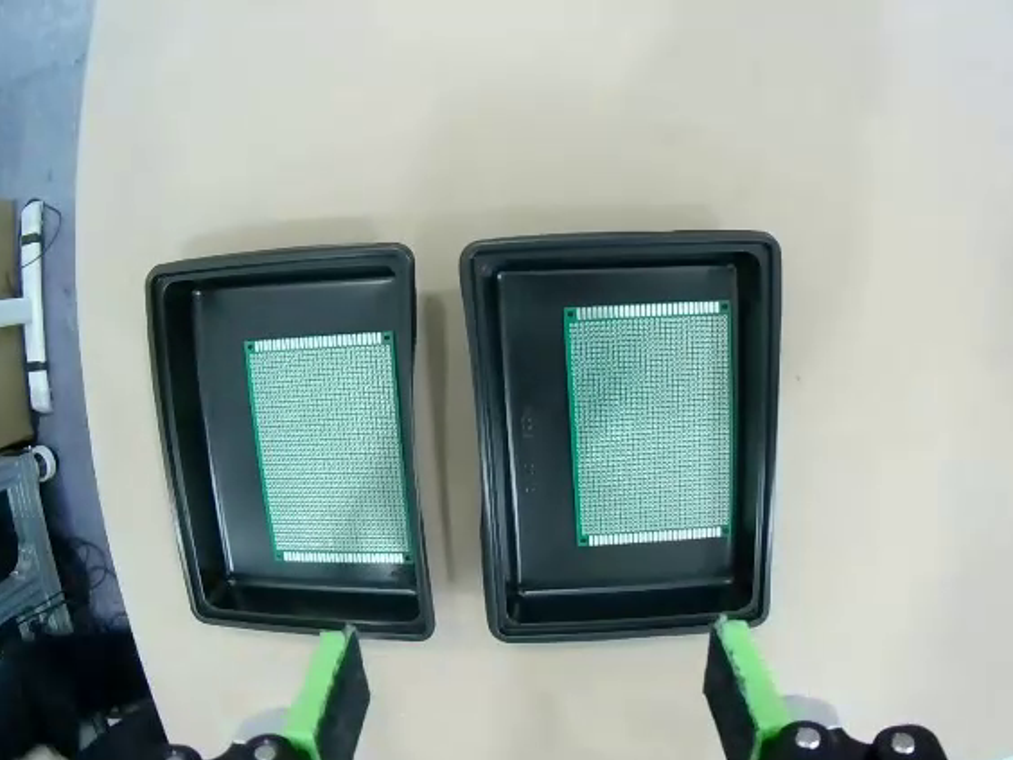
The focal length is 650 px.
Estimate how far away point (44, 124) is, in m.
1.07
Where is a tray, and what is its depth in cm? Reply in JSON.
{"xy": [557, 588], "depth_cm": 32.5}
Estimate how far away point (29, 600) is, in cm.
115.5
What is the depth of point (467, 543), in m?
0.32
